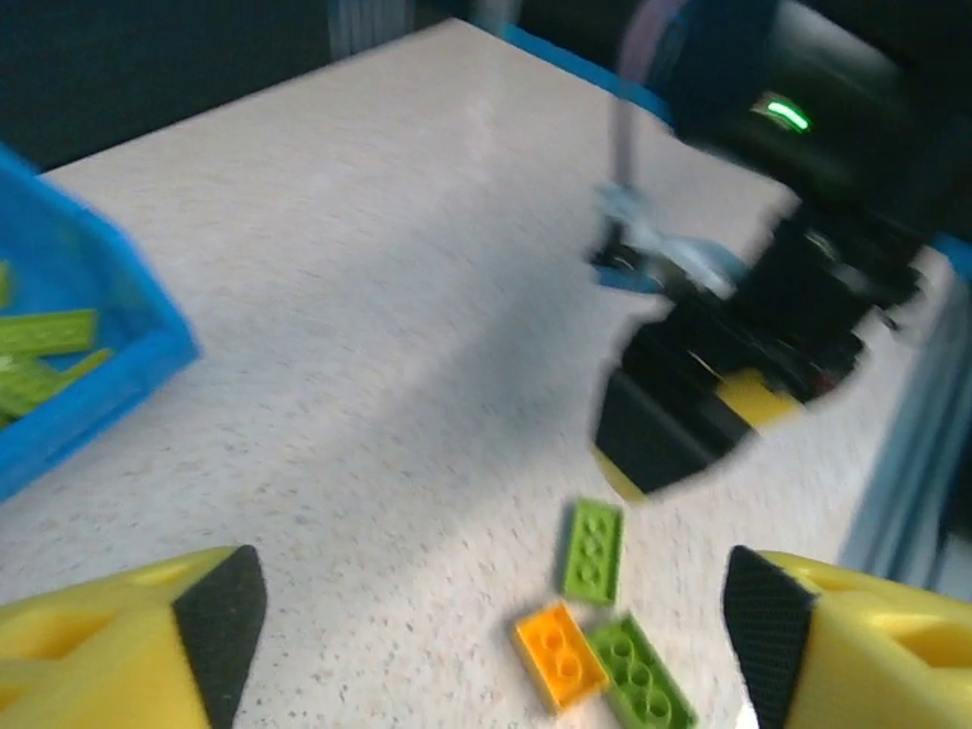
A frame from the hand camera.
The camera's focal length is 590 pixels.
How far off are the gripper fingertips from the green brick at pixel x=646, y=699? 10.5 in.
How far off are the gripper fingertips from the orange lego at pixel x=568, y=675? 10.2 in.
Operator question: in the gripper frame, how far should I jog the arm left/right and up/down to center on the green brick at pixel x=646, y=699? 3.1 in right, then 8.7 in down.
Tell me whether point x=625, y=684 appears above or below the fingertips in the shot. Below.
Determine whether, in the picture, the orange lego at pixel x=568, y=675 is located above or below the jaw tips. Below.
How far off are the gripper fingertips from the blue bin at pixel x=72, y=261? 16.7 in.
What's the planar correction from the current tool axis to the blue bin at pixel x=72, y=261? 11.2 in left, then 1.8 in down.
